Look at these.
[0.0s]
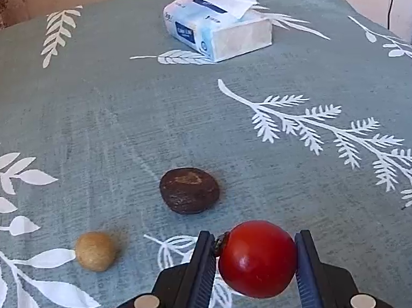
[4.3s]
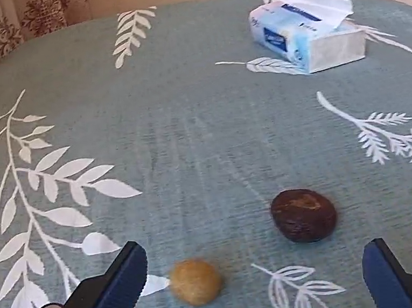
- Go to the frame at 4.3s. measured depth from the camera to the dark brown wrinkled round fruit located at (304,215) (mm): 193
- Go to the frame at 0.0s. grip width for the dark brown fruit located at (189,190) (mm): 42
